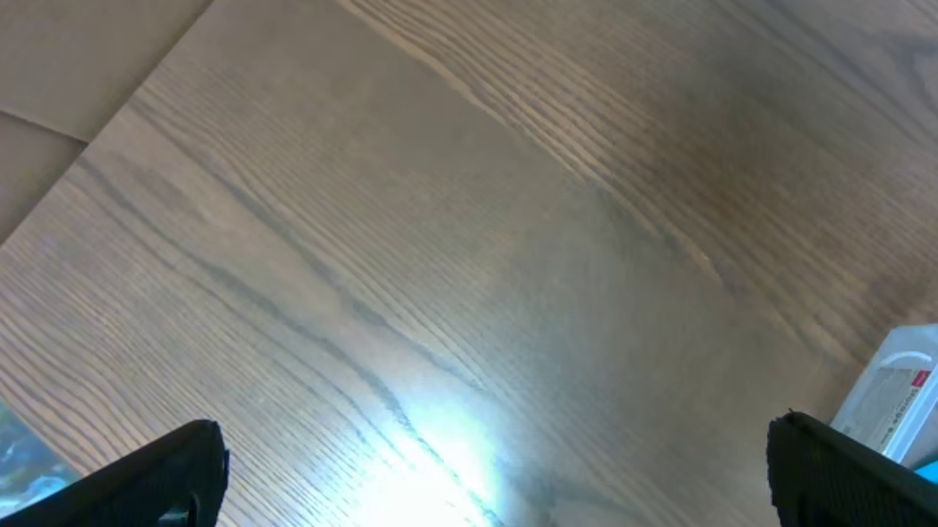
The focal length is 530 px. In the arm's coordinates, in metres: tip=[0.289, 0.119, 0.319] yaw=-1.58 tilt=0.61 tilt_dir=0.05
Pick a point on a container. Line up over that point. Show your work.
Container: at (922, 357)
Where the gripper would land: (528, 360)
Error right in the image ≈ 0.265 m
Error up in the image ≈ 0.006 m
Image right, in the arm's axes = (cos(yaw), sin(yaw)) = (cos(-1.58), sin(-1.58)) = (-0.009, -1.000)
Image up, in the arm's axes = (-sin(yaw), cos(yaw)) = (1.000, -0.009)
Move = error right * image right + error up * image up = 0.265 * (-0.009, -1.000) + 0.006 * (1.000, -0.009) = (0.004, -0.265) m
Target = tip + move = (0.289, 0.119) + (0.004, -0.265) = (0.293, -0.146) m
Length of the move = sqrt(0.004^2 + (-0.265)^2) = 0.265 m
Already lined up (within 0.02 m)? 0.265 >= 0.02, so no
